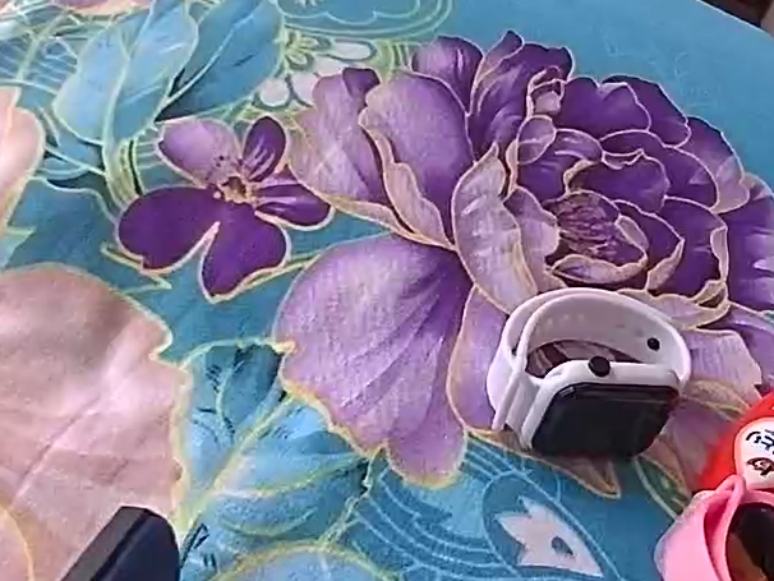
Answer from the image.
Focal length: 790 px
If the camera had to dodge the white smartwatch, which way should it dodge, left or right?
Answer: Left
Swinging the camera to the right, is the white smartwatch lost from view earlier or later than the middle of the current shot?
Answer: Later
